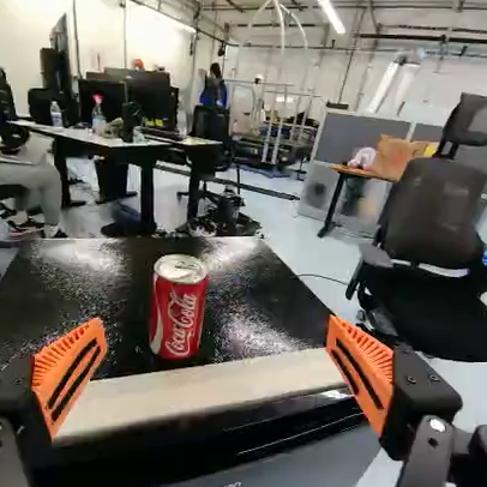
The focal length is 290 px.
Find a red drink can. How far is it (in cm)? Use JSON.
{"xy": [178, 311], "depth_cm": 29.0}
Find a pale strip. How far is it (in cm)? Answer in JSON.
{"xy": [217, 396], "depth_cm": 28.1}
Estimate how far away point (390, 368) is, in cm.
13.0
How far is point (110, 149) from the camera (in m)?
1.723
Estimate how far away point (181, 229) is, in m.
2.687
